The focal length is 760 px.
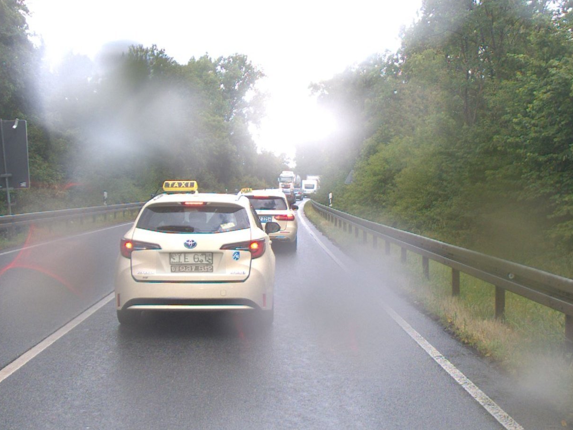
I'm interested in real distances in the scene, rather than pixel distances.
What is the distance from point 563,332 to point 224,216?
12.1ft

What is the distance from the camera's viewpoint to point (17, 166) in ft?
75.8

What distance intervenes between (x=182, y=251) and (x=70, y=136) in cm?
3765

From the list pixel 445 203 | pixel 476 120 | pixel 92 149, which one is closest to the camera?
pixel 445 203

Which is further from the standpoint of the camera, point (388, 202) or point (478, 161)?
point (388, 202)

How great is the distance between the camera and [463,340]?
8033 mm

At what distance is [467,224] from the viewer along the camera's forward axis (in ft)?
73.5

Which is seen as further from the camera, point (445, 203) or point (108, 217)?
point (108, 217)

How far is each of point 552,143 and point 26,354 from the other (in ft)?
41.5

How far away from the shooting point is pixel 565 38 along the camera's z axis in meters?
20.9

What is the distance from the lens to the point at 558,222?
54.3 feet

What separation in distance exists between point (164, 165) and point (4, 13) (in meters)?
41.4

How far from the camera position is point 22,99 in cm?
2845

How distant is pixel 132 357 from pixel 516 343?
3.75 meters

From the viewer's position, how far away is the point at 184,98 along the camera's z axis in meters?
73.0

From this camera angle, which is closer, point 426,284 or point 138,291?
point 138,291

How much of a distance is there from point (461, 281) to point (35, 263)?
850 centimetres

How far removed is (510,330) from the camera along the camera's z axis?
8054mm

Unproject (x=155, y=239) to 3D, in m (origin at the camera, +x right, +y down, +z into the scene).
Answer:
(-1.33, 0.24, 7.66)

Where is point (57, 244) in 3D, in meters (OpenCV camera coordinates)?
(-6.28, 0.76, 20.74)

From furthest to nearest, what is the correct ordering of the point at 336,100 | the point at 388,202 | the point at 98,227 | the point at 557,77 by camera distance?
the point at 336,100, the point at 388,202, the point at 98,227, the point at 557,77

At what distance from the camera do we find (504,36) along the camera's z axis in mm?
21396

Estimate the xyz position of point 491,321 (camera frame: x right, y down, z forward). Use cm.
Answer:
(225, 112, 846)
